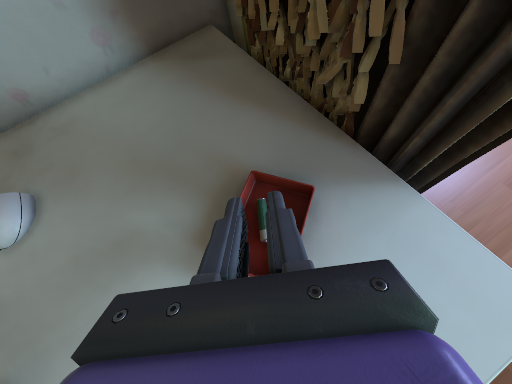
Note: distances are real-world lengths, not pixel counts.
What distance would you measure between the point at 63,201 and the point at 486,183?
1.486 m

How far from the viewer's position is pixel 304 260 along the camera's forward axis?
0.254 feet

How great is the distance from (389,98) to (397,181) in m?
0.084

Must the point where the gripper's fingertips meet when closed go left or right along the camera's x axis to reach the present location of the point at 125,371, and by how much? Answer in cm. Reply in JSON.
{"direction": "left", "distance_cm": 3.2}

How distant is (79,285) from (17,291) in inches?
3.03

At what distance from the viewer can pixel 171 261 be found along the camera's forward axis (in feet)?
0.664

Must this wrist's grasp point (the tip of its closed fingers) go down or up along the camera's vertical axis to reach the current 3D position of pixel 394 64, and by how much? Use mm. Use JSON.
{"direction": "up", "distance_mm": 118}

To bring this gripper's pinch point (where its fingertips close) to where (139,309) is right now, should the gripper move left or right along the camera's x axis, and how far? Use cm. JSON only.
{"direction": "left", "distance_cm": 3.8}

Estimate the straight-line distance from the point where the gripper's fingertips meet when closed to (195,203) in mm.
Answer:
104

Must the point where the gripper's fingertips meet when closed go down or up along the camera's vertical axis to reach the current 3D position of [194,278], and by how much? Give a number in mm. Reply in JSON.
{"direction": "down", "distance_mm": 22}

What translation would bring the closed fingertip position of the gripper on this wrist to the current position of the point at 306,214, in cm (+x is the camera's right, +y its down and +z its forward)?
(4.6, 0.7, 2.7)

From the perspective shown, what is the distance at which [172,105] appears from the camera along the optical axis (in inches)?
12.07

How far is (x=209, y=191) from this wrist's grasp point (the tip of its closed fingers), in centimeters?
9.8

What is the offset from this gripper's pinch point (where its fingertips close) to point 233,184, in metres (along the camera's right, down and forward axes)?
(-0.028, -0.023, 0.077)

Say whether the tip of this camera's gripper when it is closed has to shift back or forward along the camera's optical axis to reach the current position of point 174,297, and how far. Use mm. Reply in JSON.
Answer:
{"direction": "back", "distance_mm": 90}

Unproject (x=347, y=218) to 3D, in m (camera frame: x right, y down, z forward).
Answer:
(0.093, 0.027, 0.195)

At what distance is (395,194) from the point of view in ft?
0.648

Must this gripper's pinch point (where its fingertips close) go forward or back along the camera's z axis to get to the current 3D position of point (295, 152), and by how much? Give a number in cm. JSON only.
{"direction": "forward", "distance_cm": 8.3}

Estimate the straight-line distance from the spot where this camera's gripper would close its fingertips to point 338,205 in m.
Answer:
0.098

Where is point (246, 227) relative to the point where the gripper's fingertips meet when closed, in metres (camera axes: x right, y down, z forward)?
(-0.008, 0.013, -0.005)
